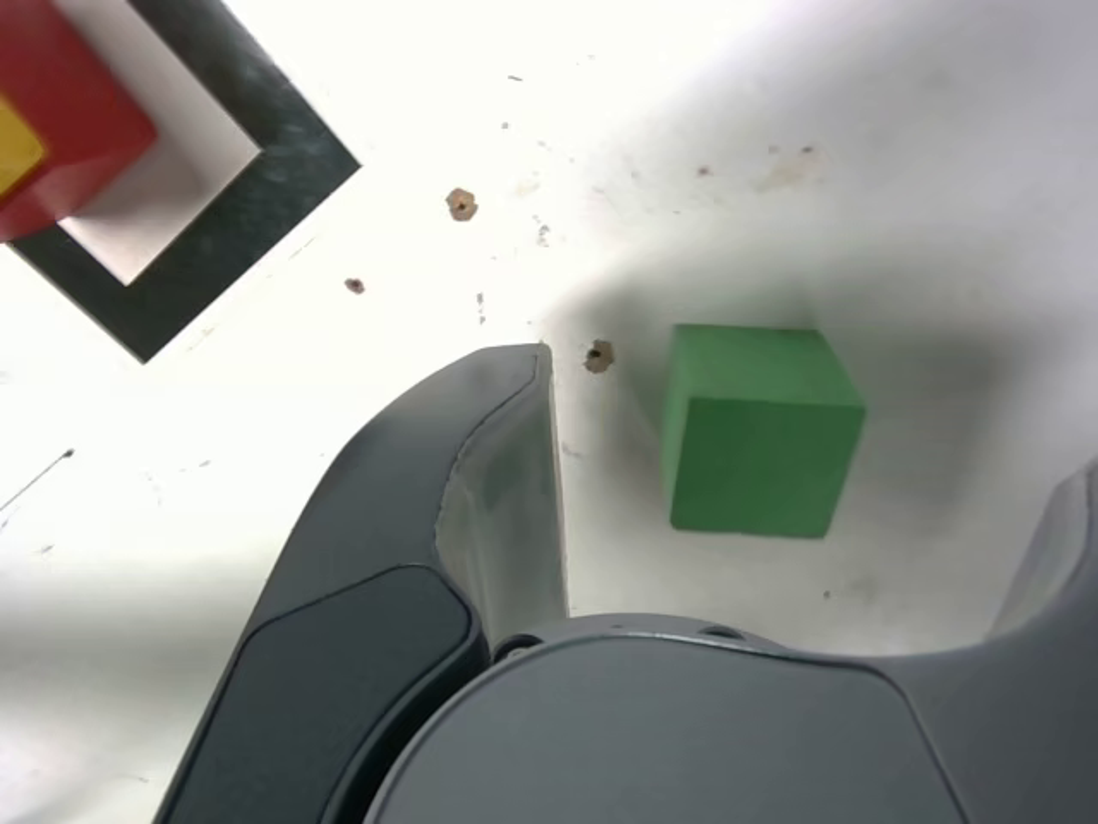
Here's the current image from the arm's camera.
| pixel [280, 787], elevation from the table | 14 centimeters |
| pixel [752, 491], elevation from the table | 4 centimeters |
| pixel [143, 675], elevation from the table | 0 centimeters |
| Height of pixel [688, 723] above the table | 14 centimeters |
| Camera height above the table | 17 centimeters |
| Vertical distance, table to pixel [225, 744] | 14 centimeters |
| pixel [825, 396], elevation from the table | 4 centimeters |
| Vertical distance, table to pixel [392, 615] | 13 centimeters |
